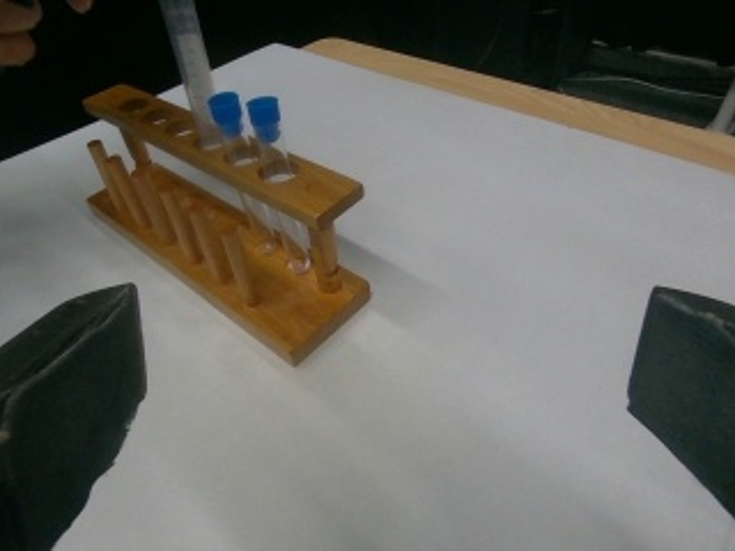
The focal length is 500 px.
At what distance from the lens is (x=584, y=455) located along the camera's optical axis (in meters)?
0.236

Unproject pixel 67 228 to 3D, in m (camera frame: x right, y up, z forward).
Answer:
(-0.238, 0.037, 0.381)

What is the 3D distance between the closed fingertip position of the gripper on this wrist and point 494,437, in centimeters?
16.1

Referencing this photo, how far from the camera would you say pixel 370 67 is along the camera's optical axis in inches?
24.07

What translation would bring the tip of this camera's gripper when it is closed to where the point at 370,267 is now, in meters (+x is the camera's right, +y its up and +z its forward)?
(0.001, 0.012, 0.221)

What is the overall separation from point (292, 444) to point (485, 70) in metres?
1.584

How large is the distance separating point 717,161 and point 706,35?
186.2cm

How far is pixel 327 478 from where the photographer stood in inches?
9.13

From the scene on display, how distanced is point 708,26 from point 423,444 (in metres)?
2.213

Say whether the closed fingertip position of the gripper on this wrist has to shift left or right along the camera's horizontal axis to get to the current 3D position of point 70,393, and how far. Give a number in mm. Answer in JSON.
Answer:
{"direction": "left", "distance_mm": 40}

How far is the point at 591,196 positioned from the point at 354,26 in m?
1.452

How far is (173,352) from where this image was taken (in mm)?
288

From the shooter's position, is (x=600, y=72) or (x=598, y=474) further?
(x=600, y=72)

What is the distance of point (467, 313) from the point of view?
0.302 metres

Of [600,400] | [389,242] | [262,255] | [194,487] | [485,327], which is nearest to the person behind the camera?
[194,487]

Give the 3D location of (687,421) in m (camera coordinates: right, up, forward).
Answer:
(0.048, -0.022, 0.077)

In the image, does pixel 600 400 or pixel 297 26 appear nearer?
pixel 600 400

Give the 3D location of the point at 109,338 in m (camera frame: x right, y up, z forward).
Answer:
(-0.038, -0.009, 0.070)

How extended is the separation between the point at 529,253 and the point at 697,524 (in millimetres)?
172

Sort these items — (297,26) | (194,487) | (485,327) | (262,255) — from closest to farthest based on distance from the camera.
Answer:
(194,487) < (485,327) < (262,255) < (297,26)

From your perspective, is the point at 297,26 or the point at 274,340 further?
the point at 297,26

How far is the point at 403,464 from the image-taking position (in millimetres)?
236

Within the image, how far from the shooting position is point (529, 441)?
242 mm

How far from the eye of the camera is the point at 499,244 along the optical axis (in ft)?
1.129

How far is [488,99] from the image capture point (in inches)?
21.16

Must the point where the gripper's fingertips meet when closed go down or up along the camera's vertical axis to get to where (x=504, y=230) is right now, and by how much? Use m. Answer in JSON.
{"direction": "up", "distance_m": 0.038}

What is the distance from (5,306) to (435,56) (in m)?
1.563
